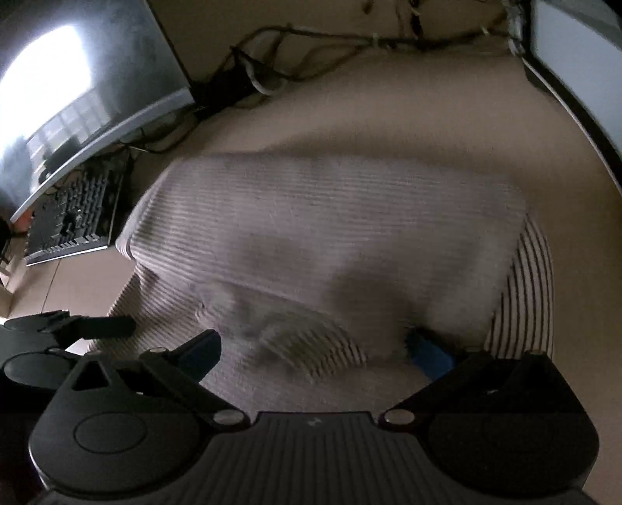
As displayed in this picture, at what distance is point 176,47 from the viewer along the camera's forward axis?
0.305m

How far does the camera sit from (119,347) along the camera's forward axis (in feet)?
0.593

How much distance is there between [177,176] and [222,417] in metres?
0.183

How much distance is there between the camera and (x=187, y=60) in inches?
12.89

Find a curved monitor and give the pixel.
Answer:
(78, 78)

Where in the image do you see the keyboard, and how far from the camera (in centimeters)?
[74, 217], 30.1 centimeters

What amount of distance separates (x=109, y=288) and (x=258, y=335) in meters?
0.212

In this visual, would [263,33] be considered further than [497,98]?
Yes

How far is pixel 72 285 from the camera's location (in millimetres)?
287

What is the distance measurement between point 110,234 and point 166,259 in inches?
7.11

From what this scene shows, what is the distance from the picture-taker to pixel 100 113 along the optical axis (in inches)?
8.03

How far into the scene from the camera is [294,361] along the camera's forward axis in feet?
0.482

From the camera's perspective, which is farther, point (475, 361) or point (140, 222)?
point (140, 222)

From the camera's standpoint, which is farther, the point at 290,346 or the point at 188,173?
the point at 188,173

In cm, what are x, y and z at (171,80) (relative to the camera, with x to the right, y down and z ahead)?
(-11.5, -15.3, 18.1)

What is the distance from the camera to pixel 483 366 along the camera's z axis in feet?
0.251

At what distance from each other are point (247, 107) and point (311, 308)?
306mm

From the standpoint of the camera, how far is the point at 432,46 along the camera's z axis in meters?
0.267

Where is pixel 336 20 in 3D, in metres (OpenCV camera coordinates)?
(0.032, -0.315, 0.271)
